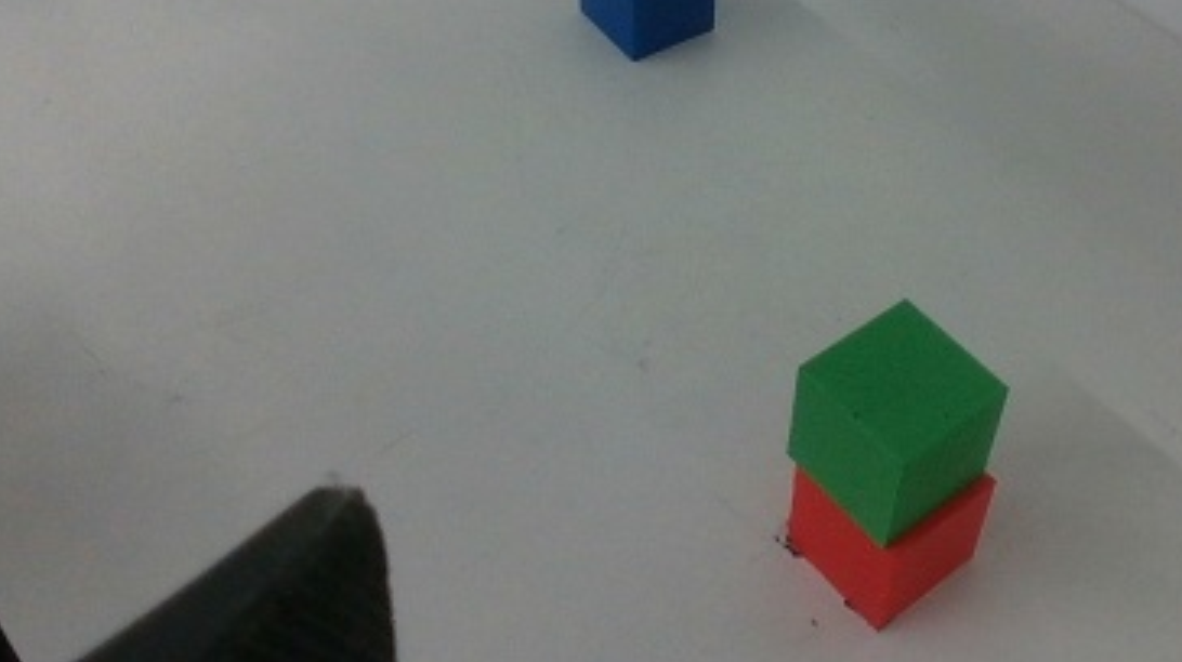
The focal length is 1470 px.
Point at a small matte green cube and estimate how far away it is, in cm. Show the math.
Location: (901, 400)
Edges: (825, 486), (963, 348)
Size in the image = sqrt((963 - 825)^2 + (486 - 348)^2) = 195 px
Actual size ≈ 6.6 cm
Distance from the camera = focal length * actual size / size in the image = 1470 * 6.6 / 195 = 49.8 cm
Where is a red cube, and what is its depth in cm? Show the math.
Location: (878, 572)
Edges: (796, 549), (971, 552)
Size in the image = sqrt((971 - 796)^2 + (552 - 549)^2) = 175 px
Actual size ≈ 6.4 cm
Distance from the camera = focal length * actual size / size in the image = 1470 * 6.4 / 175 = 53.8 cm
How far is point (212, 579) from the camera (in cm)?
9.7
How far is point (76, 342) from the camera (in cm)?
59.2
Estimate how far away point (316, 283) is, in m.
0.621
